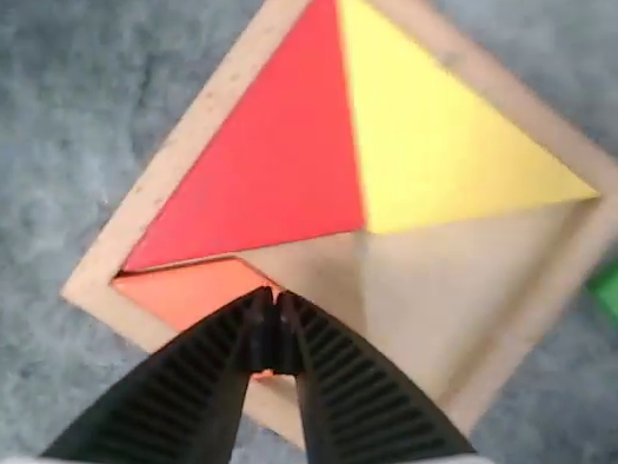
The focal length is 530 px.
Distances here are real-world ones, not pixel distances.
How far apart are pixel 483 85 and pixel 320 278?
2.85 inches

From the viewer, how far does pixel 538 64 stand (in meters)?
0.16

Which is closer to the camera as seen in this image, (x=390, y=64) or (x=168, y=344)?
(x=168, y=344)

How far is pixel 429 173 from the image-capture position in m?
0.15

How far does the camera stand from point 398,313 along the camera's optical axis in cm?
16.5

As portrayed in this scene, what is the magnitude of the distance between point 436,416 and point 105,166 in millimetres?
112

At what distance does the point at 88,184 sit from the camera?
0.15 metres

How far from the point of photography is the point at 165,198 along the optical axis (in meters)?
0.15

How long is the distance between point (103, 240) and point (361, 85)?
0.08 m

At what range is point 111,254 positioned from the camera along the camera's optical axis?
148 millimetres

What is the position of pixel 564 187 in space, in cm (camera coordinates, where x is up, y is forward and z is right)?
(1.3, 16.0, 7.5)

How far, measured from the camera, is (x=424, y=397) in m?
0.09

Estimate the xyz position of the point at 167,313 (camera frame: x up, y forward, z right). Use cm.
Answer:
(-2.3, 15.2, -4.0)

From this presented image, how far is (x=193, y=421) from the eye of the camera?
8.8 cm

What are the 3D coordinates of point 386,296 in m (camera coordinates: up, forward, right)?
(-0.019, 0.164, 0.024)

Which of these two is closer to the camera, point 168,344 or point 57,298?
point 168,344

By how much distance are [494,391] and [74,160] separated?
14.3cm

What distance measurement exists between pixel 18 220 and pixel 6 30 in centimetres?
5.3

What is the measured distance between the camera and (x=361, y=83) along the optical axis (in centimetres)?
14.9
